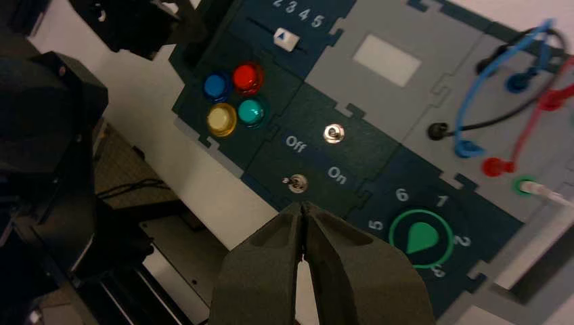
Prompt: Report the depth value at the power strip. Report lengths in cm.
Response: I don't see any power strip in this image.

